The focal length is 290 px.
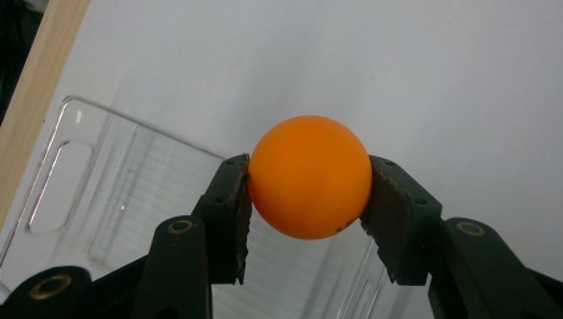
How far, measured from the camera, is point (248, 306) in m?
0.25

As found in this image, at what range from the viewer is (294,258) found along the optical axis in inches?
9.63

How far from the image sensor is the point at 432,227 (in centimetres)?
6.5

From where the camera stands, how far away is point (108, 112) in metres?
0.32

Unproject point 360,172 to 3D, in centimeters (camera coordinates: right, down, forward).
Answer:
(2.2, 0.3, 7.9)

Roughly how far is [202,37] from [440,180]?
25.6 centimetres

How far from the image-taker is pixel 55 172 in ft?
1.08

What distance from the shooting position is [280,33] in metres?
0.27

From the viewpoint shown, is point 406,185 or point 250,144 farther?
point 250,144

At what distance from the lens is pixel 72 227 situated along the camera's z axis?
309mm

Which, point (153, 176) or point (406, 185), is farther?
point (153, 176)

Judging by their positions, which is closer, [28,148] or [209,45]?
[209,45]

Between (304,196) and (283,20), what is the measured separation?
240 millimetres

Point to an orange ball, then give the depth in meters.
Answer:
(310, 177), 0.074 meters

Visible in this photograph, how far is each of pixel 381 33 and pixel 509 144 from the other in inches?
5.16

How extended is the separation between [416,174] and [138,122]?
0.27 metres

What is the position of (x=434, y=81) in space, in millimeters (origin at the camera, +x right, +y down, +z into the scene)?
(123, -62, 229)

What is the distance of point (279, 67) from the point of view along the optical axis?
0.873ft
